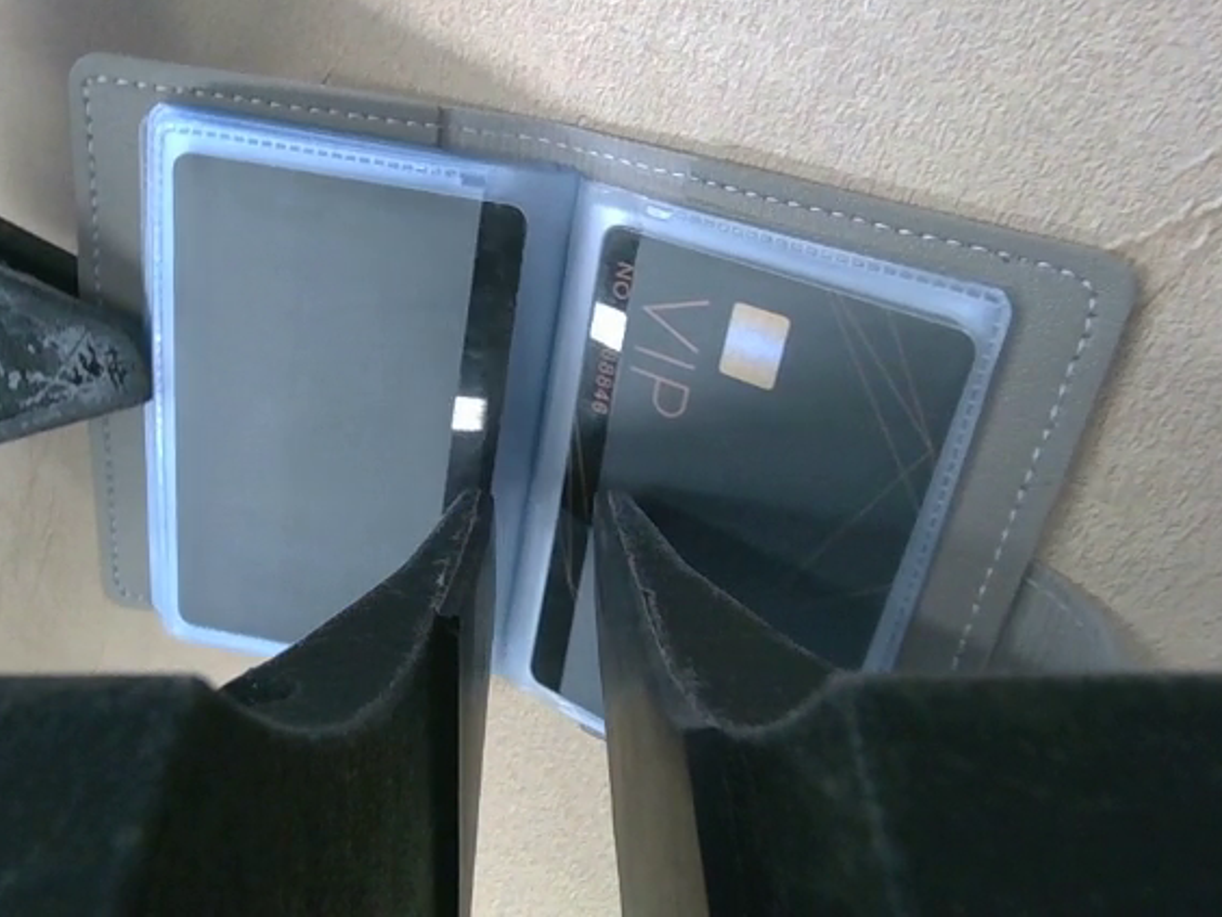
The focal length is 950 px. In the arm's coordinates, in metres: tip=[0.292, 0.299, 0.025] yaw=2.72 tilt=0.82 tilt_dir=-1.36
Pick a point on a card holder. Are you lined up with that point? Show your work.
Card holder: at (876, 276)
Where the gripper would land if lowered straight down: (561, 498)
Error right in the image ≈ 0.046 m
Error up in the image ≈ 0.038 m
Image right, in the arm's axes = (cos(yaw), sin(yaw)) = (cos(2.72), sin(2.72)) = (-0.912, 0.409)
Image up, in the arm's axes = (-sin(yaw), cos(yaw)) = (-0.409, -0.912)
Move = error right × image right + error up × image up = 0.046 × (-0.912, 0.409) + 0.038 × (-0.409, -0.912) = (-0.057, -0.016) m
New position = tip + move = (0.292, 0.299) + (-0.057, -0.016) = (0.235, 0.283) m
Distance to move = √((-0.057)² + (-0.016)²) = 0.059 m
Lined up (within 0.02 m)? 0.059 ≥ 0.02, so no
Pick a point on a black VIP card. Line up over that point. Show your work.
Black VIP card: at (768, 386)
Where the gripper would land if lowered straight down: (561, 498)
Error right in the image ≈ 0.033 m
Error up in the image ≈ 0.022 m
Image right, in the arm's axes = (cos(yaw), sin(yaw)) = (cos(2.72), sin(2.72)) = (-0.912, 0.409)
Image up, in the arm's axes = (-sin(yaw), cos(yaw)) = (-0.409, -0.912)
Move = error right × image right + error up × image up = 0.033 × (-0.912, 0.409) + 0.022 × (-0.409, -0.912) = (-0.039, -0.007) m
New position = tip + move = (0.292, 0.299) + (-0.039, -0.007) = (0.253, 0.292) m
Distance to move = √((-0.039)² + (-0.007)²) = 0.040 m
Already lined up (within 0.02 m)? 0.040 ≥ 0.02, so no
